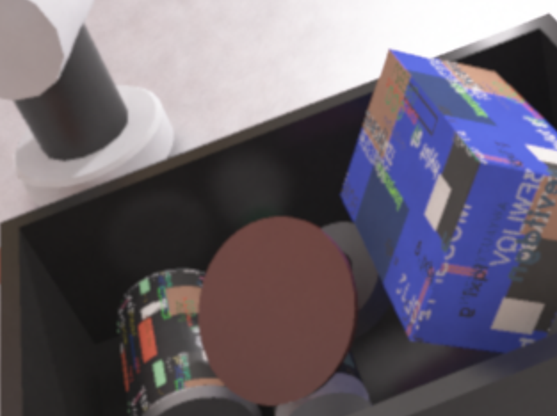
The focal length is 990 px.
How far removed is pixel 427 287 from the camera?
1.489 feet

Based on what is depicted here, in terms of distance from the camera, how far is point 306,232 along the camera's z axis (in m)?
0.54

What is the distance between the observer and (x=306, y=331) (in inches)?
20.79

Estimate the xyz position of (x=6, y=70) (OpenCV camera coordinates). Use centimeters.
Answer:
(-20.3, -10.3, 75.5)

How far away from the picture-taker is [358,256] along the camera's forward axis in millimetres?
558

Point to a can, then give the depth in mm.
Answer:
(178, 381), 553 mm

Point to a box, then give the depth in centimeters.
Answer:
(468, 205), 43.3 centimeters

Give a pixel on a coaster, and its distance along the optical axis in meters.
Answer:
(278,312), 0.540 meters

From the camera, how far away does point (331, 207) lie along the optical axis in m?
0.68

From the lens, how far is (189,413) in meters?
0.55

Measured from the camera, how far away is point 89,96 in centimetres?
80.6

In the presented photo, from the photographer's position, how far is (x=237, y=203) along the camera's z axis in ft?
2.16
